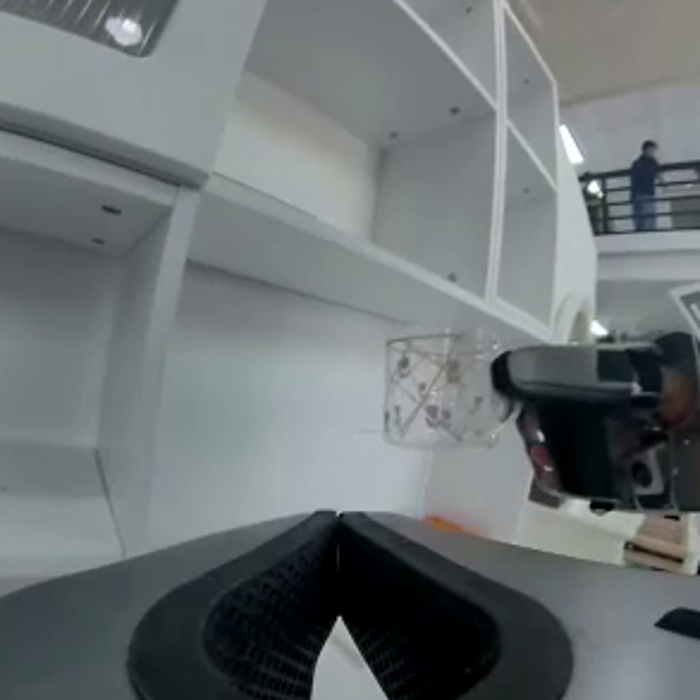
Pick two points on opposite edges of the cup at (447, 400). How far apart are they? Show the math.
Real size ≈ 7.2 cm
Edge pixels: (447, 333), (447, 445)
Size in the image = 445 − 333 = 112 px
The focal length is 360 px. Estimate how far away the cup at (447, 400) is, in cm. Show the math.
Distance from the camera = focal length × real size / size in the image = 360 × 7.2 / 112 = 23.1 cm
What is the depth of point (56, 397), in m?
0.36
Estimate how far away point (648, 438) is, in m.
0.18
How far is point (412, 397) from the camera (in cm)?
23.5
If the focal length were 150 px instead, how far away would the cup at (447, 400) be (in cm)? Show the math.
Distance from the camera = focal length × real size / size in the image = 150 × 7.2 / 112 = 9.6 cm
